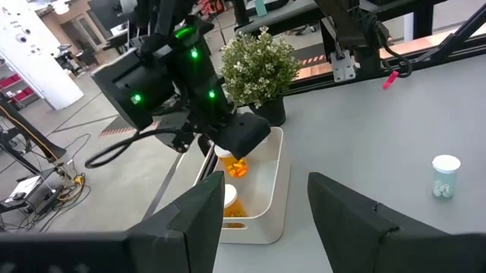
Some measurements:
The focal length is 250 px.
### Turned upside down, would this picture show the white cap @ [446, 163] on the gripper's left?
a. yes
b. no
a.

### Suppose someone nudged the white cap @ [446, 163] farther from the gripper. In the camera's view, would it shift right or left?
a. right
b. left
a.

